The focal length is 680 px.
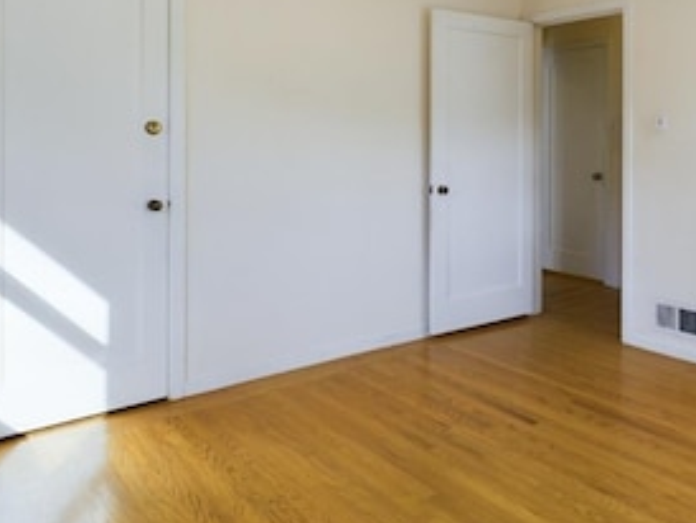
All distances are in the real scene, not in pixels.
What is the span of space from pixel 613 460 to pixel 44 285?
2475 millimetres

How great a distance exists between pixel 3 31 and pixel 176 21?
67 centimetres

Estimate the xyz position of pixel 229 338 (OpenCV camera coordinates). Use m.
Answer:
(-0.53, 0.35, 3.88)

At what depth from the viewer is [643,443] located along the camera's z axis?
280 cm

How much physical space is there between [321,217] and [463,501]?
6.31 ft

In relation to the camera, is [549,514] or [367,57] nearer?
[549,514]

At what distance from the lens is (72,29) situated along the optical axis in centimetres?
326

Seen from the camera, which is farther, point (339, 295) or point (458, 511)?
point (339, 295)

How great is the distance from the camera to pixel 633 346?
3.99 m

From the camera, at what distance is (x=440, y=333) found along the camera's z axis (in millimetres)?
4512

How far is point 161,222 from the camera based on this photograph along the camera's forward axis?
360 cm

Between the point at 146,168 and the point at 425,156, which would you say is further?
the point at 425,156

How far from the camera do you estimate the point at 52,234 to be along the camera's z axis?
3.39m

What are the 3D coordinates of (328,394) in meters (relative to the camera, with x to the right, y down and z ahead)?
(-0.04, 0.62, 3.67)

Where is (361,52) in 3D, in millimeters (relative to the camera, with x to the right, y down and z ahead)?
(88, -1232, 3986)

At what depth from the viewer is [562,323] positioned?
4636 mm

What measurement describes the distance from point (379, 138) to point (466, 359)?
54.5 inches

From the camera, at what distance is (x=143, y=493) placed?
288cm

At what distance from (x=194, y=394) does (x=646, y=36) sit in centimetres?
307

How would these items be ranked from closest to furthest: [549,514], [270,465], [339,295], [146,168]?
1. [549,514]
2. [270,465]
3. [146,168]
4. [339,295]

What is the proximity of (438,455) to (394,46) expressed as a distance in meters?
2.37

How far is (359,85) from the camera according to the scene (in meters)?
4.02

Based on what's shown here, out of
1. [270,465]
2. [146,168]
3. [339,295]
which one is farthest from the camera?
[339,295]
